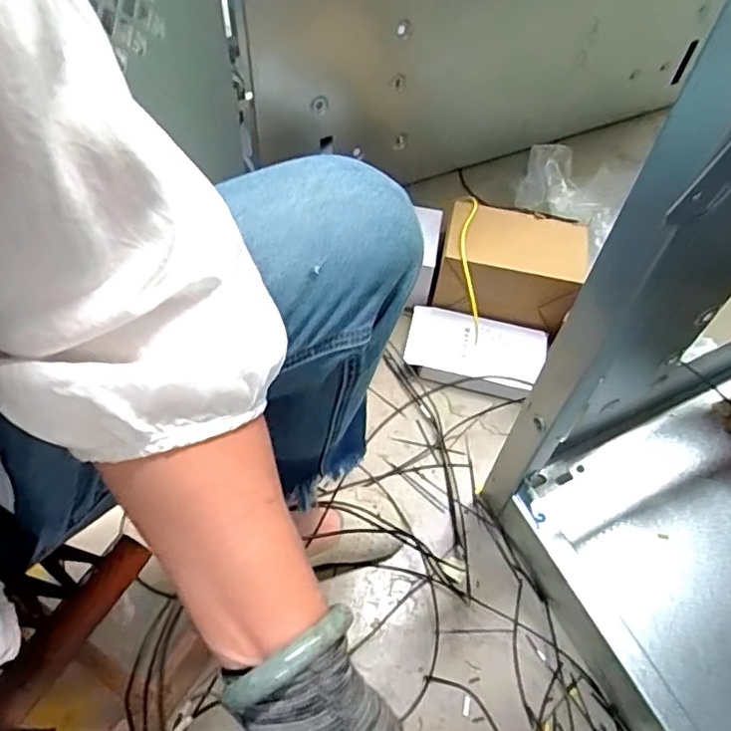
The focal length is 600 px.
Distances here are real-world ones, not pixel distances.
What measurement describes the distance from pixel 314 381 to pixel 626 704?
51.3 cm

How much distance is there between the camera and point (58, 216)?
0.20 metres

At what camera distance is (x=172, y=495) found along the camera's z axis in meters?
0.27

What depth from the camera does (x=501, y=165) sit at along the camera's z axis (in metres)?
1.16

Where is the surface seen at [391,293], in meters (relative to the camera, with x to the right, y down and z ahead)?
(0.017, -0.047, 0.387)

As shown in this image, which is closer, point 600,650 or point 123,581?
point 123,581

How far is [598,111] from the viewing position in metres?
1.38

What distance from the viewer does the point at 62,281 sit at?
22.3 cm

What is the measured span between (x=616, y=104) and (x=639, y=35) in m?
0.24

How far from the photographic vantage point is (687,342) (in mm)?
686

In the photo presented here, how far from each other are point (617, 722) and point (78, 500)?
23.03 inches

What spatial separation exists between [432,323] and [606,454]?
1.002 feet

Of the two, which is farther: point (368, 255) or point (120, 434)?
point (368, 255)

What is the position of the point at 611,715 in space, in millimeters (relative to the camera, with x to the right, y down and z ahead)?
(259, 368, 631)

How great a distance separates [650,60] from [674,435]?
79.6 cm

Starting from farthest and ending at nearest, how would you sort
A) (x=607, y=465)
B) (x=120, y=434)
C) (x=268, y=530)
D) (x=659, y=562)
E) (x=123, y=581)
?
(x=607, y=465) > (x=659, y=562) > (x=123, y=581) > (x=268, y=530) > (x=120, y=434)

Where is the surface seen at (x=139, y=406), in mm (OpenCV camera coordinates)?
(-94, 17, 250)

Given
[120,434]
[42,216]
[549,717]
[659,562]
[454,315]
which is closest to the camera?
[42,216]

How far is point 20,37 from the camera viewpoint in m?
0.17

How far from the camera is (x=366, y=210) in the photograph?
1.180ft

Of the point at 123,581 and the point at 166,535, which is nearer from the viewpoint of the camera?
the point at 166,535

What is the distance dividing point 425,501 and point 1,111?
0.67 m

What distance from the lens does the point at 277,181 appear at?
14.65 inches
